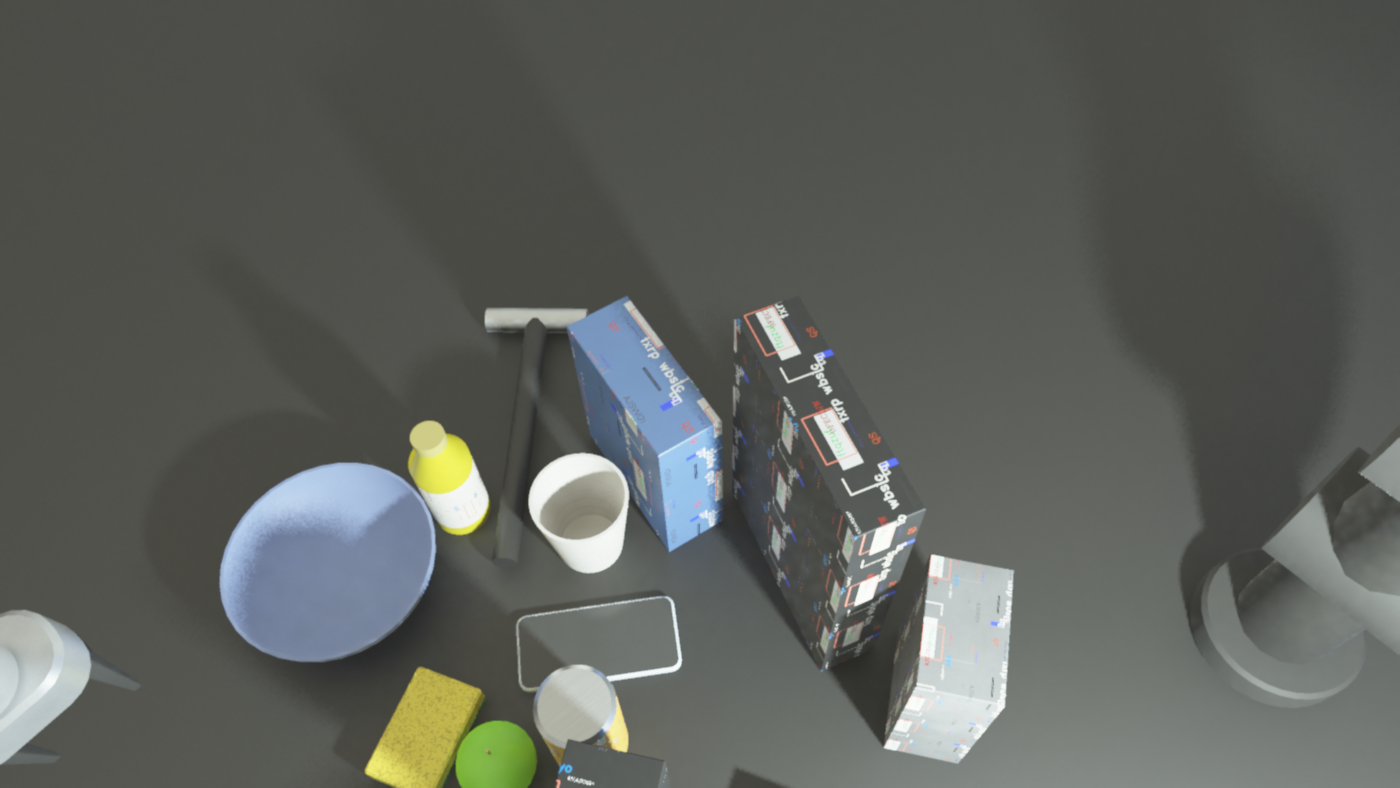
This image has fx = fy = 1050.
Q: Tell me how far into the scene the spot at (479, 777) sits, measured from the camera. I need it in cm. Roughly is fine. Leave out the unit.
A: 86
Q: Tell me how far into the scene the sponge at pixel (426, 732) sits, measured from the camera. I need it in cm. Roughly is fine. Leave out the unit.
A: 91
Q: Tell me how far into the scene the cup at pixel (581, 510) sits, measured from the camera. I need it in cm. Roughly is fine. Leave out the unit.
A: 103
